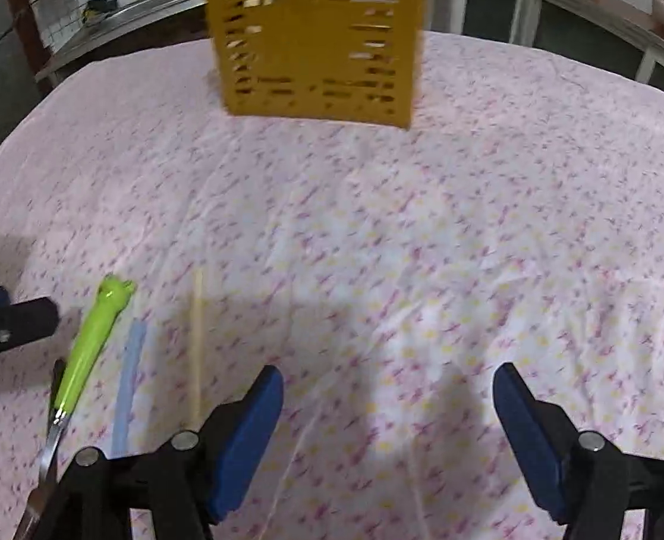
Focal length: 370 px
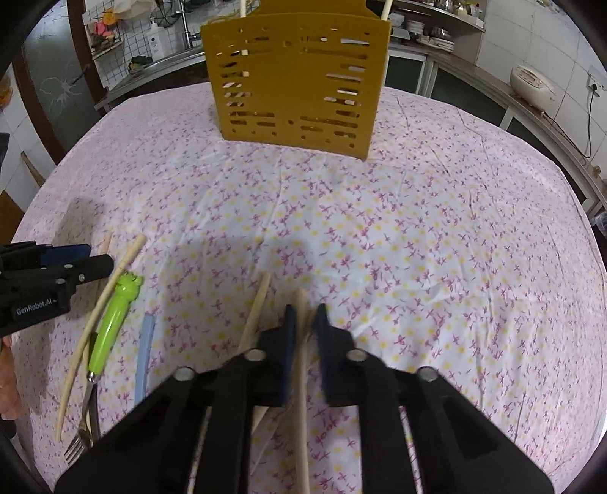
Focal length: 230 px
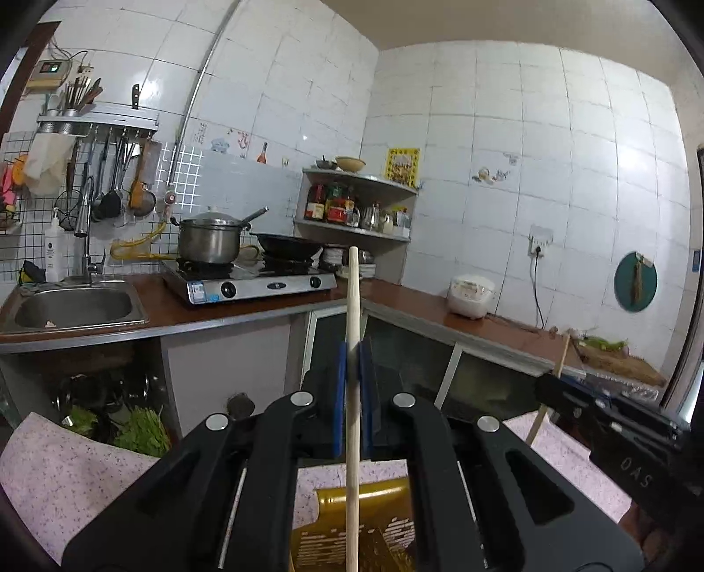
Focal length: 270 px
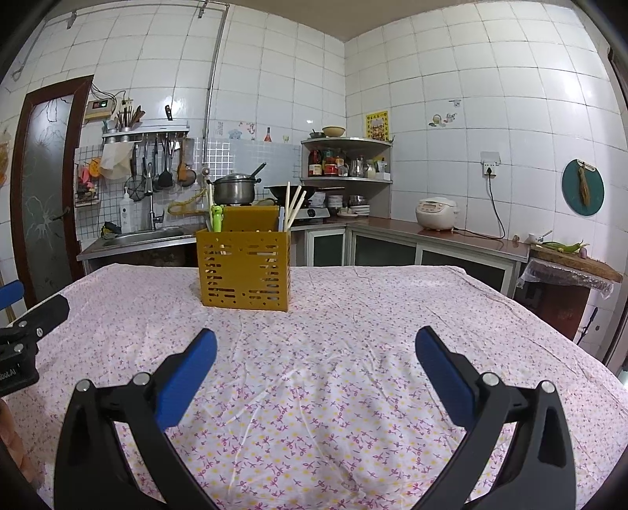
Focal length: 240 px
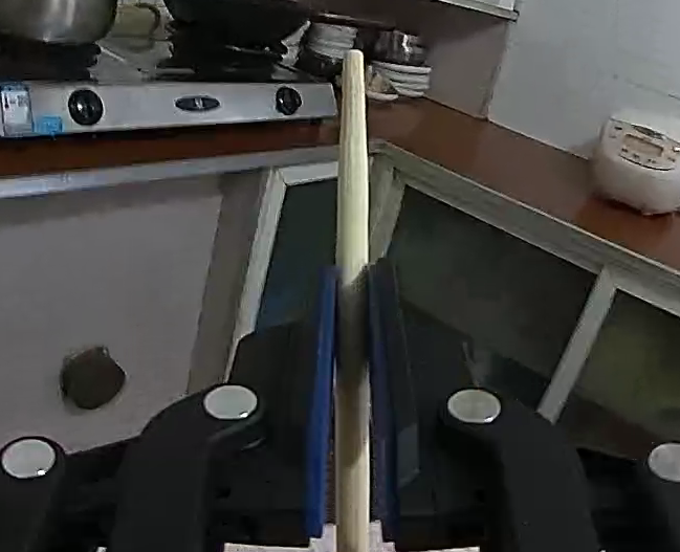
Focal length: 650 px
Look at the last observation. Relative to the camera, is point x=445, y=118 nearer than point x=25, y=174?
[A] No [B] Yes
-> A
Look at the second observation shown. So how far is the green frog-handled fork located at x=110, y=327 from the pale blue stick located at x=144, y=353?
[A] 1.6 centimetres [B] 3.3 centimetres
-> B
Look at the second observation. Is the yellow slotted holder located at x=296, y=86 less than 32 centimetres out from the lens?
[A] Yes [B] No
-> A
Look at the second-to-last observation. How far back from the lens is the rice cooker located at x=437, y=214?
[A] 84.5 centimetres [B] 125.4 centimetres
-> B
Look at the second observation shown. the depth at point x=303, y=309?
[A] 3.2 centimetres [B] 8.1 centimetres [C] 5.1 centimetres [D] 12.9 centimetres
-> D
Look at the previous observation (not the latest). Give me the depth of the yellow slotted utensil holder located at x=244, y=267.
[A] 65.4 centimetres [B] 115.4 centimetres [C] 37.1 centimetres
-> C
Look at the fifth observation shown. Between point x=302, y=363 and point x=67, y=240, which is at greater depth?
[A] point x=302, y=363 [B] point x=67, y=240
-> B
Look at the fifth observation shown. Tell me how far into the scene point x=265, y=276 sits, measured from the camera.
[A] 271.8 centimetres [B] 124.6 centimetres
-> B
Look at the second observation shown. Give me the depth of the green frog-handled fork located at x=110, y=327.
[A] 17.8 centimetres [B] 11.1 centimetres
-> B
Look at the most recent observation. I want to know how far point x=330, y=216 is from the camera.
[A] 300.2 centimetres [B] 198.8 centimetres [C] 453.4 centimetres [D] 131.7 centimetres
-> D
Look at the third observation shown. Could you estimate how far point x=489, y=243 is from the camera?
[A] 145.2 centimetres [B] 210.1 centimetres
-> A
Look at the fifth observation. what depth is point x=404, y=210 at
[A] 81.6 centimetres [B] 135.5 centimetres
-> B
